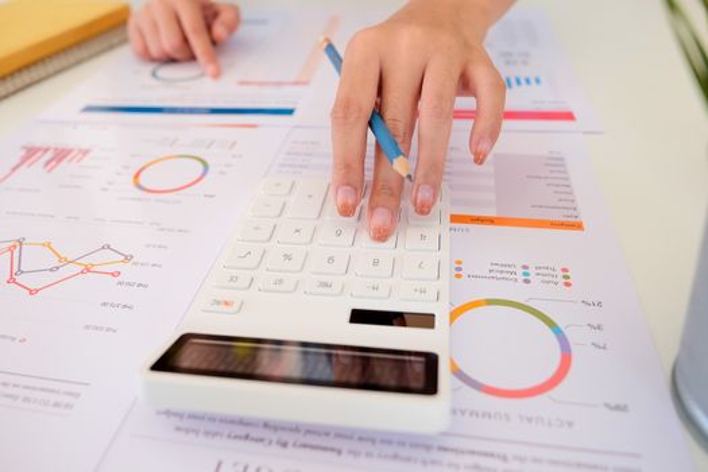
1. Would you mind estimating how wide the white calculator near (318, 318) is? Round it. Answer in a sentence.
Edge to edge, the white calculator near (318, 318) spans 12 cm.
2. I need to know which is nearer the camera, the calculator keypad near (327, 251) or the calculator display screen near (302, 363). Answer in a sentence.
Between the calculator keypad near (327, 251) and the calculator display screen near (302, 363), the one more in the foreground is the calculator display screen.
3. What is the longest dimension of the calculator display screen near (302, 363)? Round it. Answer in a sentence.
Based on the photo, the length of the calculator display screen near (302, 363) is estimated at 10 cm.
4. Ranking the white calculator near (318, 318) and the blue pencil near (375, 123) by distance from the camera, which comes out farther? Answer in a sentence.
From the camera's viewpoint, the farther of the white calculator near (318, 318) and the blue pencil near (375, 123) is the blue pencil.
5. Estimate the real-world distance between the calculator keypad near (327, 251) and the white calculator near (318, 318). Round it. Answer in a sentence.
Between the calculator keypad near (327, 251) and the white calculator near (318, 318), the distance is 4 cm.
